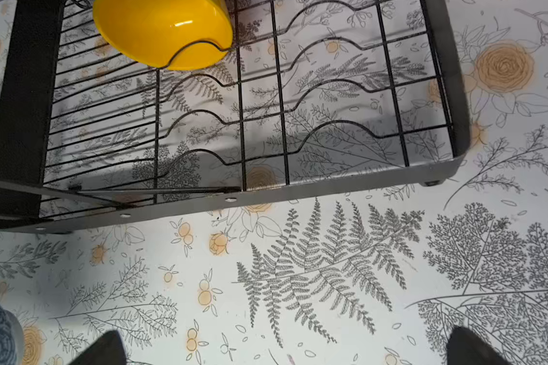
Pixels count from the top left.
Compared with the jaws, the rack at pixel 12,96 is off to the left.
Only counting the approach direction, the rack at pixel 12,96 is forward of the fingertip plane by 0.26 meters.
